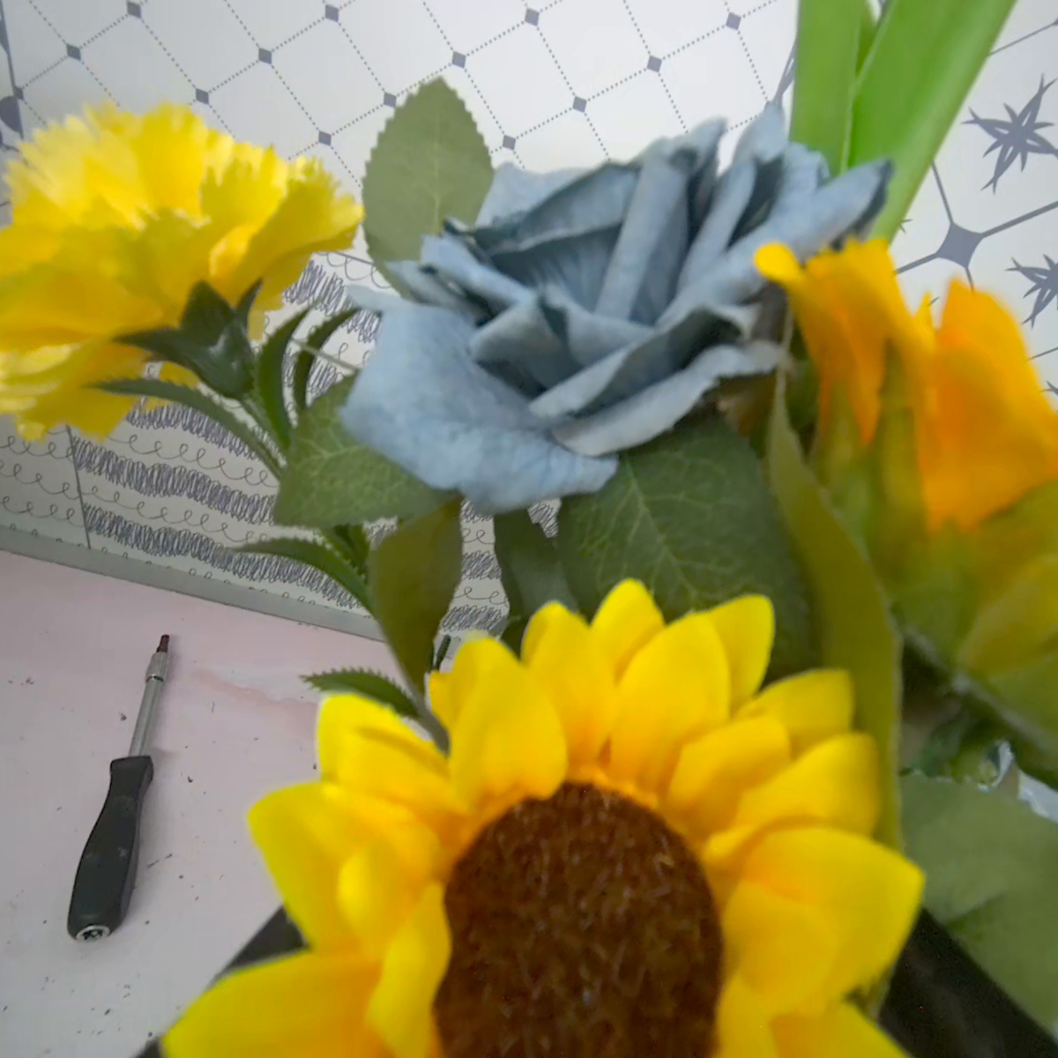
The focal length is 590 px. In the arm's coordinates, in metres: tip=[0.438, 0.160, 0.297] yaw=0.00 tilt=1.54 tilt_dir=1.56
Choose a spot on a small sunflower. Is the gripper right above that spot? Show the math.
Small sunflower: at (621, 879)
Spot straight below the gripper: (590, 854)
Offset right in the picture ~ -0.003 m
Offset up in the picture ~ -0.018 m
Picture right, in the arm's axes = (cos(yaw), sin(yaw)) = (cos(0.00), sin(0.00)) = (1.000, 0.000)
Picture up, in the arm's axes = (-sin(yaw), cos(yaw)) = (0.000, 1.000)
Move = offset right * picture right + offset up * picture up = -0.003 * (1.000, 0.000) + (-0.018) * (0.000, 1.000) = (-0.003, -0.018) m
Goal = tip + move = (0.438, 0.160) + (-0.003, -0.018) = (0.435, 0.142) m
Distance to move = sqrt((-0.003)**2 + (-0.018)**2) = 0.018 m
Lined up (within 0.02 m)? 0.018 < 0.02, so yes
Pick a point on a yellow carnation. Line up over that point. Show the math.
Yellow carnation: at (156, 207)
Spot straight below the gripper: (590, 854)
Offset right in the picture ~ -0.090 m
Offset up in the picture ~ 0.046 m
Picture right, in the arm's axes = (cos(yaw), sin(yaw)) = (cos(0.00), sin(0.00)) = (1.000, 0.000)
Picture up, in the arm's axes = (-sin(yaw), cos(yaw)) = (0.000, 1.000)
Move = offset right * picture right + offset up * picture up = -0.090 * (1.000, 0.000) + 0.046 * (0.000, 1.000) = (-0.090, 0.046) m
Goal = tip + move = (0.438, 0.160) + (-0.090, 0.046) = (0.348, 0.206) m
Distance to move = sqrt((-0.090)**2 + 0.046**2) = 0.101 m
Lined up already (within 0.02 m)? 0.101 >= 0.02, so no
